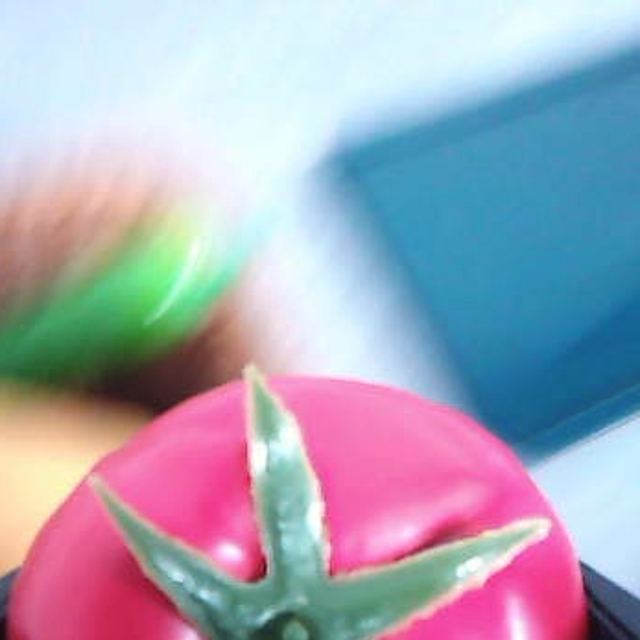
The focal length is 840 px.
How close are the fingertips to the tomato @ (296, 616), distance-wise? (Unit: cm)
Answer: 2.6 cm away.
